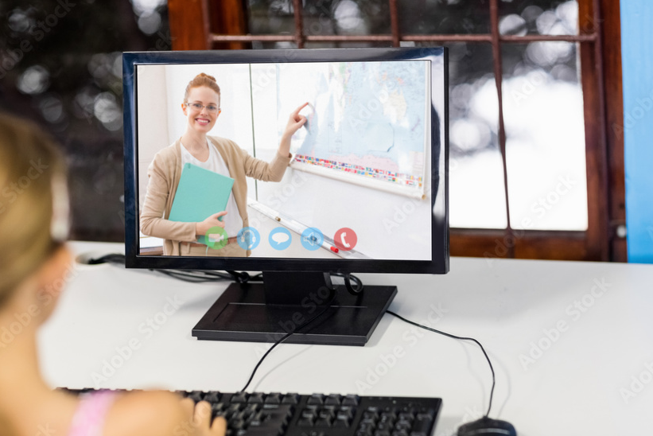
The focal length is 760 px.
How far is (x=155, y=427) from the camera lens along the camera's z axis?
789 mm

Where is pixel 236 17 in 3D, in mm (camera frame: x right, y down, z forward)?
(-204, -453, 1728)

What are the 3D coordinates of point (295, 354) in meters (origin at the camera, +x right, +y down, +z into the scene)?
(-0.05, 0.21, 1.17)

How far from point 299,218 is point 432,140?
0.25 m

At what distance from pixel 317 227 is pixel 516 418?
444 mm

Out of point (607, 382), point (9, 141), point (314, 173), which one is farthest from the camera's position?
point (314, 173)

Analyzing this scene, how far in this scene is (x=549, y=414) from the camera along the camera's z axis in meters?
0.96

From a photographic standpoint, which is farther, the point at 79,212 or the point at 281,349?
the point at 79,212

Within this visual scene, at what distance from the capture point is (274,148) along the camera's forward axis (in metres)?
1.23

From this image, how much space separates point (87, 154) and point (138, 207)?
806mm

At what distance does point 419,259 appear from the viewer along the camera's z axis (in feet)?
3.95

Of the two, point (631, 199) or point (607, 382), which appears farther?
point (631, 199)

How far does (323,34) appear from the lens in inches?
66.5

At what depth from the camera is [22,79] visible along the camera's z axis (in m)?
1.99

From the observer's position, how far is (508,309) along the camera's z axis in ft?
4.19

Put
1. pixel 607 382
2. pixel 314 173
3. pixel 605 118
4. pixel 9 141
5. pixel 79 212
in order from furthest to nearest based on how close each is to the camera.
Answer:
pixel 79 212
pixel 605 118
pixel 314 173
pixel 607 382
pixel 9 141

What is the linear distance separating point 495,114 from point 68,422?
1116 mm

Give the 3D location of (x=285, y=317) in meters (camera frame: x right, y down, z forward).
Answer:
(-0.07, 0.16, 1.27)

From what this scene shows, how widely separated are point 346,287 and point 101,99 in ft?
3.11

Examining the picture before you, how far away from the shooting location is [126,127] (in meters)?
1.27

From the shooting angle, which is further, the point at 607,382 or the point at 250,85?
the point at 250,85

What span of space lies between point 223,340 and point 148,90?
43 cm

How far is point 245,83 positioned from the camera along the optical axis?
1237mm
